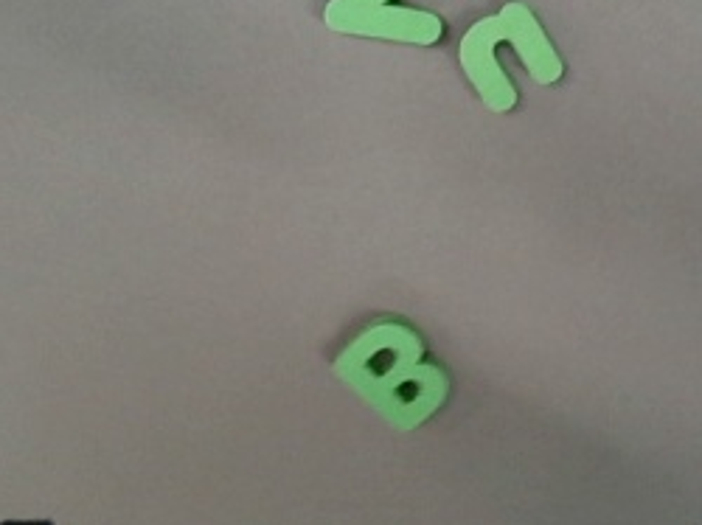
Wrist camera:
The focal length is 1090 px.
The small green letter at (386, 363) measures 1.3 inches across.
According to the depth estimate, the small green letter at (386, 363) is 12.7 inches from the camera.
